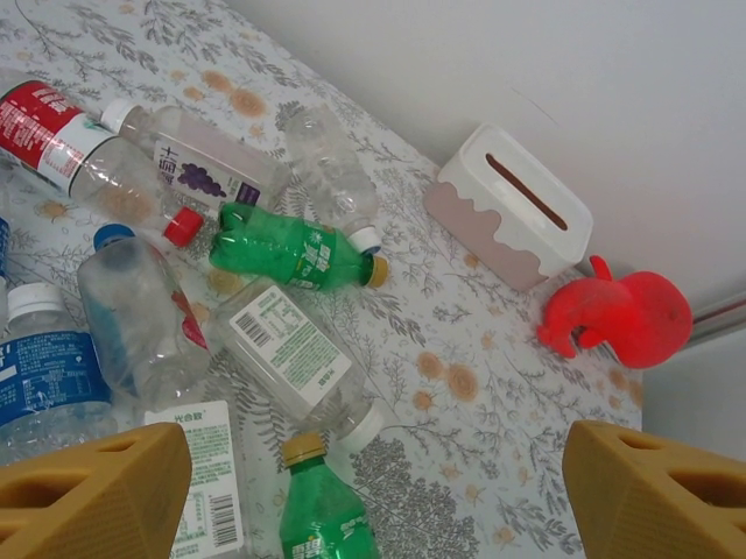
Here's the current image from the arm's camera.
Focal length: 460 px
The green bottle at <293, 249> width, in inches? around 2.3 inches
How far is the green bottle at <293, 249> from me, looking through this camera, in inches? around 15.2 inches
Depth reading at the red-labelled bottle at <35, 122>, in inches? around 12.8 inches
